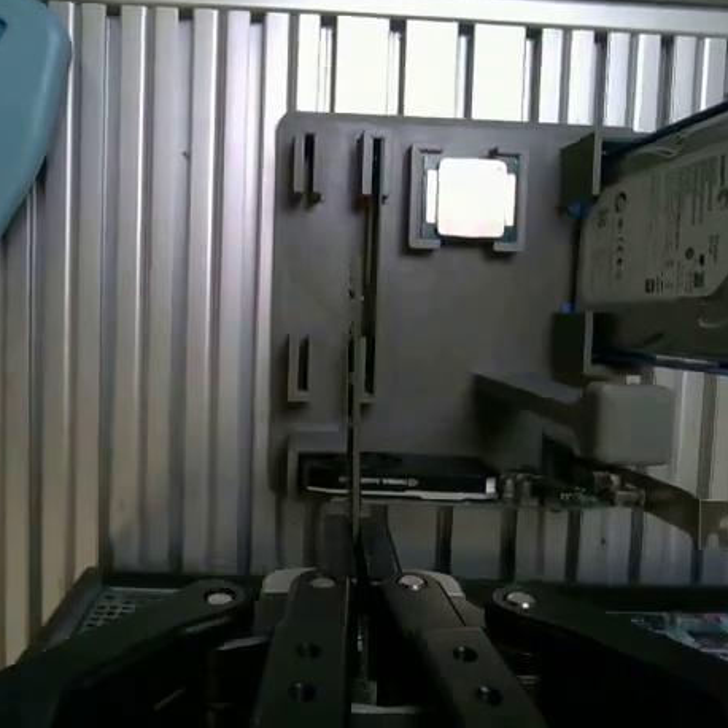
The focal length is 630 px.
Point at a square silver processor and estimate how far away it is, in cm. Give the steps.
Position in the image: (471, 191)
Edge pixels: (426, 198), (515, 198)
Span in the image = 515 - 426 = 89 px
Actual span ≈ 4.9 cm
Depth = focal length × actual span / span in the image = 630 × 4.9 / 89 = 34.7 cm
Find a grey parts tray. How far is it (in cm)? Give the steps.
Position in the image: (461, 307)
Edge pixels: (271, 302), (557, 311)
Span in the image = √((557 - 271)² + (311 - 302)²) = 286 px
Actual span ≈ 16.4 cm
Depth = focal length × actual span / span in the image = 630 × 16.4 / 286 = 36.1 cm
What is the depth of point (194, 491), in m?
0.362
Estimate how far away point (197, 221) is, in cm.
35.6
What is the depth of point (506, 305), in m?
0.358
